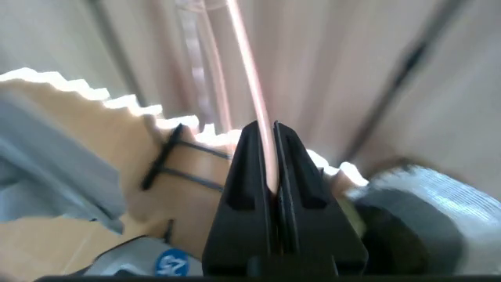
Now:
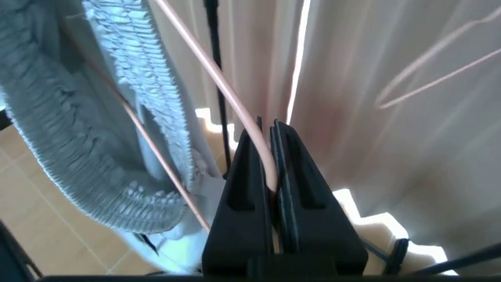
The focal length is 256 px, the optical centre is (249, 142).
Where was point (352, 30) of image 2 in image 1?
out of view
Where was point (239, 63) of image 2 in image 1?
[142, 36]
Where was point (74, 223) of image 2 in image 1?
[11, 238]
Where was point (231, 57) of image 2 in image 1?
[133, 32]
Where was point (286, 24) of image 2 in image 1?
out of view
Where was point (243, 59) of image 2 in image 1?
[145, 31]
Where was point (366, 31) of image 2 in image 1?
out of view
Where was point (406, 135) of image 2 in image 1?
[301, 74]
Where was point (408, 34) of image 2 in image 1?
out of view
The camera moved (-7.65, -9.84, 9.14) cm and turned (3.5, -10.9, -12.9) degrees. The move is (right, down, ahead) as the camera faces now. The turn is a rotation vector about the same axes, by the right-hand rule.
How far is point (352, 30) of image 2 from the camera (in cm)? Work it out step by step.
Match in image 1: out of view, so can't triangulate
Depth by eye ≈ 57.5 cm
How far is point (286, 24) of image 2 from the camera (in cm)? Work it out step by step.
Match in image 1: out of view, so can't triangulate
Depth by eye ≈ 64.6 cm
